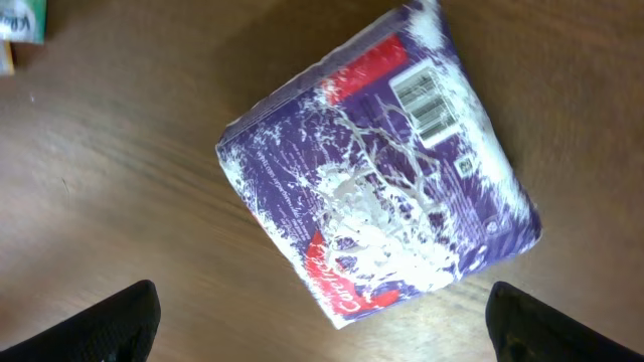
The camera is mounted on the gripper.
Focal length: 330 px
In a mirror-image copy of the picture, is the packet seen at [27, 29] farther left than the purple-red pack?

no

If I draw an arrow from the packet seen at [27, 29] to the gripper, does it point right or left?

right

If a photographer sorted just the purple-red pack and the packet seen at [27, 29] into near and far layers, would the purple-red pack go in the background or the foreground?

the foreground

